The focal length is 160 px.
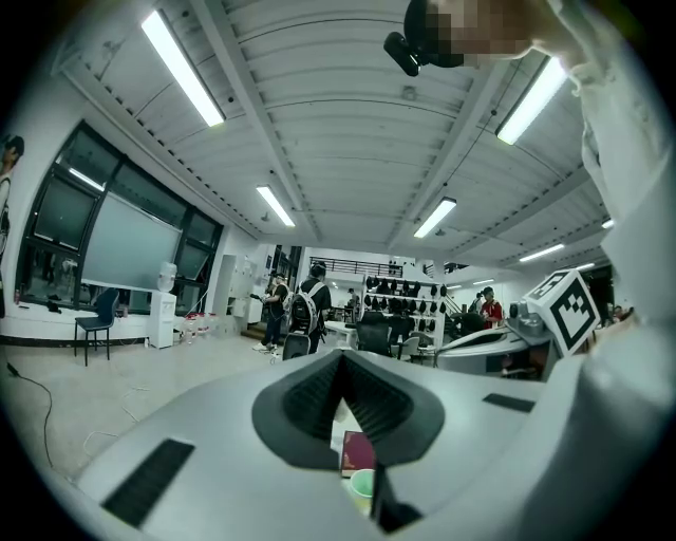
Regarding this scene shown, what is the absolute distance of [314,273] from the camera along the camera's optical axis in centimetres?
190.7

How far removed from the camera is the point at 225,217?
10.171 feet

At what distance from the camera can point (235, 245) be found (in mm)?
3644

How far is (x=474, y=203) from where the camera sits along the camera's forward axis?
6.543 feet

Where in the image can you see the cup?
(363, 486)

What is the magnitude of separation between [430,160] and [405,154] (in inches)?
12.67

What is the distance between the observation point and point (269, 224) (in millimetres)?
3976

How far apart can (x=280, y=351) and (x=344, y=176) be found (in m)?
3.343

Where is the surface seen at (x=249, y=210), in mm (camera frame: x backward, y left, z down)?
(-3301, 2045, -1440)

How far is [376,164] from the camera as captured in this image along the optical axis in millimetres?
1776

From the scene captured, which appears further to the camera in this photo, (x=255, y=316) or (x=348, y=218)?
(x=255, y=316)

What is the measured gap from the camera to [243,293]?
353.2 centimetres

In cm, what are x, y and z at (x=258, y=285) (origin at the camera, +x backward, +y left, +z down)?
(-447.9, 238.2, 39.8)

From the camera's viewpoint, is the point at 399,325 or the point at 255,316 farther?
the point at 255,316

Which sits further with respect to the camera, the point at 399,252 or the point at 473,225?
the point at 399,252

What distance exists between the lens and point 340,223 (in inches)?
139.42

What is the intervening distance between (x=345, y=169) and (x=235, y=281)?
3.155 m

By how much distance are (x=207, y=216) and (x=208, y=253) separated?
0.864 m

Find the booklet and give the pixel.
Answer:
(357, 452)
